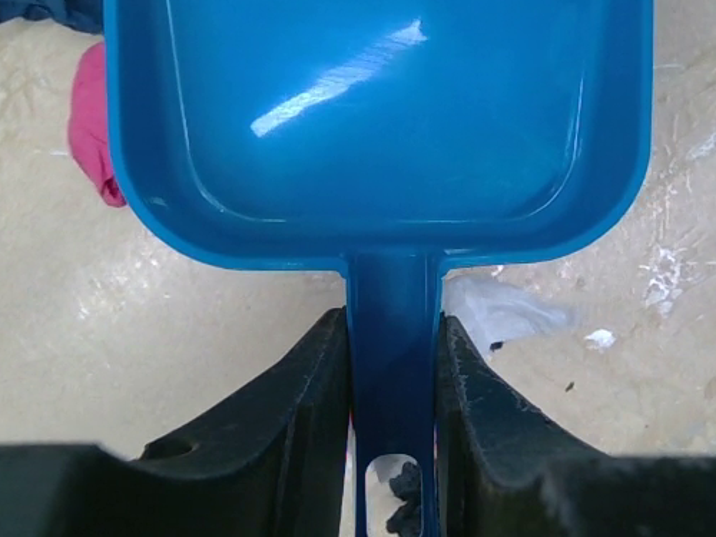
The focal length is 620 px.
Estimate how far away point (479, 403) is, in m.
0.09
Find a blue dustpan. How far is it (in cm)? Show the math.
Location: (380, 32)
Endpoints: (142, 218), (617, 218)
Size in the image = 617 - 142 = 475 px
Actual size: about 10.7 cm
Distance from the camera = focal length * actual size / size in the image = 620 * 10.7 / 475 = 14.0 cm
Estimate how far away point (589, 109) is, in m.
0.15
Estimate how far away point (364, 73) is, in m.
0.15
